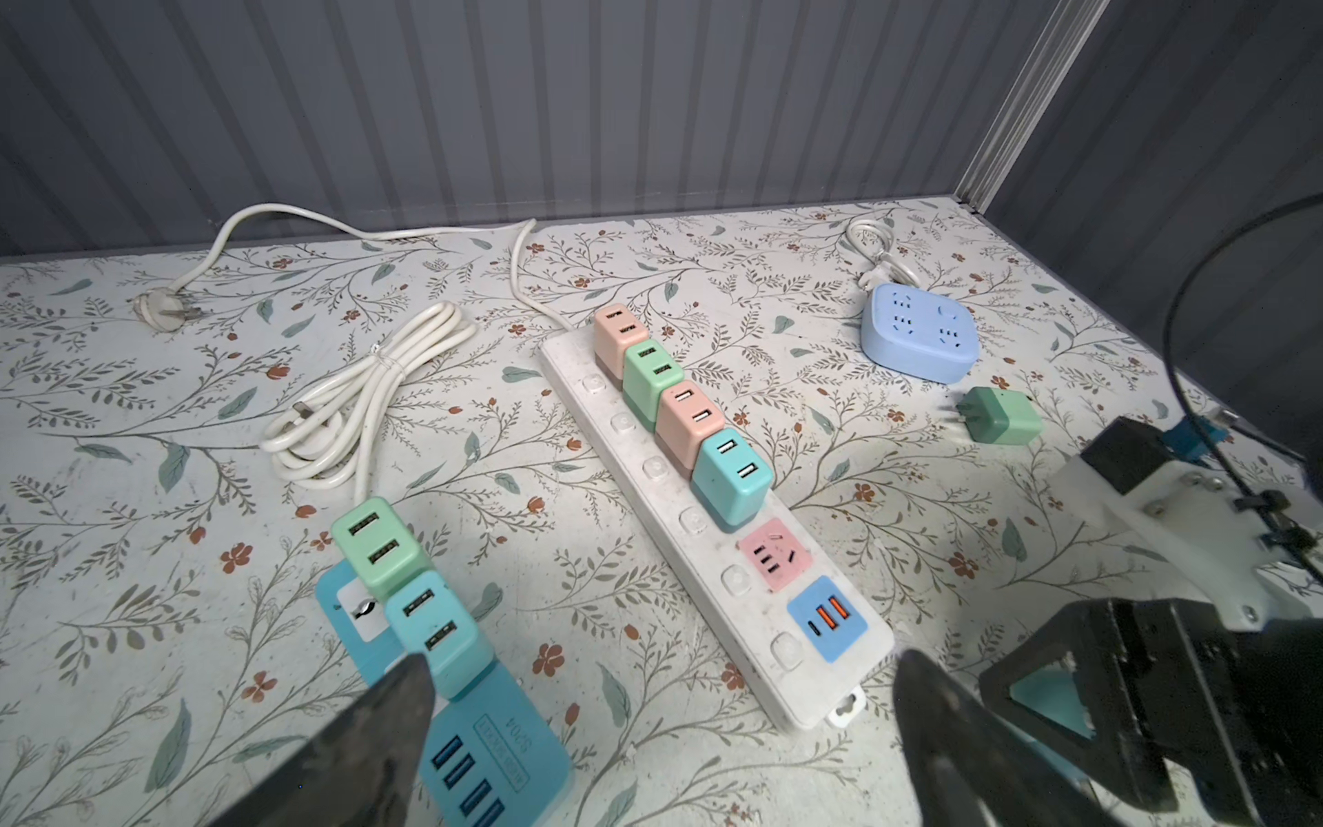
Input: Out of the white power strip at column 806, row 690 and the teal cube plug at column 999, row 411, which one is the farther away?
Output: Comparing the white power strip at column 806, row 690 with the teal cube plug at column 999, row 411, the object at greater depth is the teal cube plug.
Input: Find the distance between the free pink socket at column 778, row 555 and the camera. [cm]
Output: Measured from the camera, the free pink socket at column 778, row 555 is 27.9 centimetres away.
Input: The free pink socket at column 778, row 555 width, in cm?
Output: The free pink socket at column 778, row 555 measures 3.2 centimetres across.
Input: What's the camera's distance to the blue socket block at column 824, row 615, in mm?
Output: Along the camera's viewing axis, the blue socket block at column 824, row 615 is 260 millimetres out.
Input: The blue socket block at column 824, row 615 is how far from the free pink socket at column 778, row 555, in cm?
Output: The estimated distance from the blue socket block at column 824, row 615 to the free pink socket at column 778, row 555 is 3.8 centimetres.
